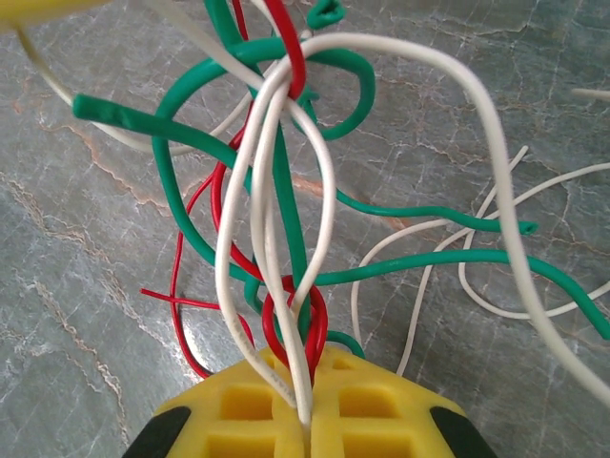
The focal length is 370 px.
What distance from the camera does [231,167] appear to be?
2.52 inches

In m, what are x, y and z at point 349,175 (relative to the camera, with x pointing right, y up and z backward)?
(0.016, 0.020, -0.146)

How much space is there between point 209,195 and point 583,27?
6.32 inches

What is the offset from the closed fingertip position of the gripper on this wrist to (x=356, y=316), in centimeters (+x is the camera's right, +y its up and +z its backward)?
(1.6, 0.4, -3.4)

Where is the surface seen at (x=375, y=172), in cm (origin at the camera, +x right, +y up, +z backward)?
(2.5, 2.1, -14.3)

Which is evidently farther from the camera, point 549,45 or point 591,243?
point 549,45

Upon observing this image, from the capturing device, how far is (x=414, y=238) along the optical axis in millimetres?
131

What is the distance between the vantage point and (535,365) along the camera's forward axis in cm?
10.9

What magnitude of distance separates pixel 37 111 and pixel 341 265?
20.4cm

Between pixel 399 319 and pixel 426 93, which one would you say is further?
pixel 426 93

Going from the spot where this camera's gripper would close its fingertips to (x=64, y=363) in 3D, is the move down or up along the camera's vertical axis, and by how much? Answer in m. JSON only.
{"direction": "down", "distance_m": 0.022}

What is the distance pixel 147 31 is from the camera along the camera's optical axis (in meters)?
0.211

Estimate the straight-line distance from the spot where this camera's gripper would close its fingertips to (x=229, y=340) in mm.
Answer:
53

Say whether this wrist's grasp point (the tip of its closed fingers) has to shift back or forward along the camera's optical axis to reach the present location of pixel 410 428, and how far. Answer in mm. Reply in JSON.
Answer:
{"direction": "back", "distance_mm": 35}

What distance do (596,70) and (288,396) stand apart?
0.153m

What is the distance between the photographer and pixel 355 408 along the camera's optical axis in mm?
71

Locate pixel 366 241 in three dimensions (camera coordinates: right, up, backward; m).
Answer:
(0.021, -0.006, -0.135)

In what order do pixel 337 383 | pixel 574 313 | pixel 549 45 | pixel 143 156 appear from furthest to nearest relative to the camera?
pixel 143 156, pixel 549 45, pixel 574 313, pixel 337 383

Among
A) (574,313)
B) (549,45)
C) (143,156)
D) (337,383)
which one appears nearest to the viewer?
(337,383)

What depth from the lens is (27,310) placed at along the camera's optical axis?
168 mm

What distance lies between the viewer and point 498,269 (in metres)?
0.120

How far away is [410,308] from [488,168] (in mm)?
57

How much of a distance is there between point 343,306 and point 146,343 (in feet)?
0.262

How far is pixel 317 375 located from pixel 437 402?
2.3cm

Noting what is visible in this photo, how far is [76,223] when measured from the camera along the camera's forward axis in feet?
0.580

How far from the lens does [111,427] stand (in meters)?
0.138

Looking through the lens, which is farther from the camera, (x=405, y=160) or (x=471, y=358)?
(x=405, y=160)
